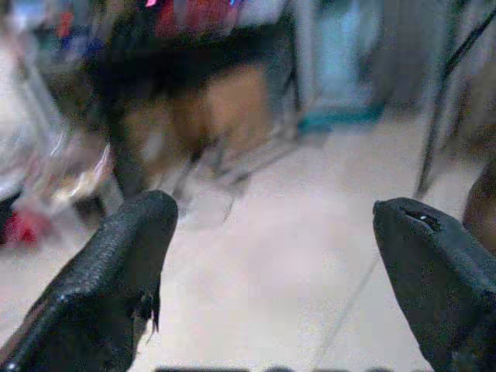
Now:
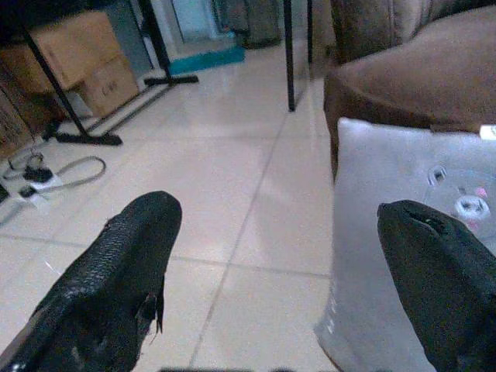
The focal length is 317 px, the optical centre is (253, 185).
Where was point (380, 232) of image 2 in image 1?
on the gripper
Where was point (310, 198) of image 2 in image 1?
hidden
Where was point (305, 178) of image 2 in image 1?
hidden
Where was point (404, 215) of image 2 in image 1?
on the gripper
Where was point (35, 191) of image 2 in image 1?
hidden
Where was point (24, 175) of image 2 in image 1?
hidden
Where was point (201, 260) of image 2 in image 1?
[295, 341]
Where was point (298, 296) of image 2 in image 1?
out of view
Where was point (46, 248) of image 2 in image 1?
[171, 276]
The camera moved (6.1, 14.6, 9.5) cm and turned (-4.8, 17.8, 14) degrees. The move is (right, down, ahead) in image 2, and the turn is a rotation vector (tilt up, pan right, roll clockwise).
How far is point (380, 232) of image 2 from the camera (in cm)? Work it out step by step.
Same point in image 1: it moves with the camera, so can't triangulate
Estimated depth ≈ 10.1 cm
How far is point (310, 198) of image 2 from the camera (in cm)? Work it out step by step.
Same point in image 1: hidden, so can't triangulate
Estimated depth ≈ 84.9 cm
